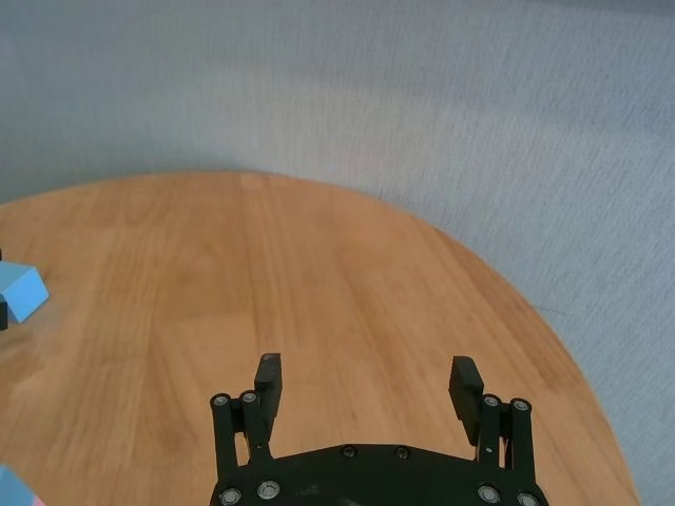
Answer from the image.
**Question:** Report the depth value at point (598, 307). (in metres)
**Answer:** 0.499m

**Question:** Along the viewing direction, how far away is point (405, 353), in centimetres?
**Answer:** 30.5cm

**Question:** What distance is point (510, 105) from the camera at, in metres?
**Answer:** 0.399m

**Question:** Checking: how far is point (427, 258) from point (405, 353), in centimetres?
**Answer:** 12.0cm

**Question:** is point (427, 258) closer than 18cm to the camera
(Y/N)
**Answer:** N

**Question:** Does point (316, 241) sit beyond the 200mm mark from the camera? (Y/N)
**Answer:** Y

